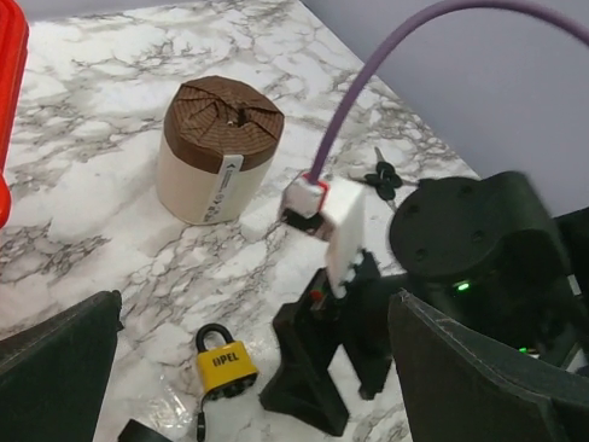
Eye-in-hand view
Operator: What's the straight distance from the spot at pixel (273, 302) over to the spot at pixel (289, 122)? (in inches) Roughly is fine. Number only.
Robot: 11
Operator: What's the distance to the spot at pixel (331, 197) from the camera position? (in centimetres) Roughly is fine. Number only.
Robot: 30
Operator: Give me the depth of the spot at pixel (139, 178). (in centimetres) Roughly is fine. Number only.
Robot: 51
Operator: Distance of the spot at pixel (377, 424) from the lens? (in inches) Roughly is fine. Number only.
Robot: 18
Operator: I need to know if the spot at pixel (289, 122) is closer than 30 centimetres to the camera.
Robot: No.
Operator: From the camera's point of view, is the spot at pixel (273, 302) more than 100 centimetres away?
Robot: No.
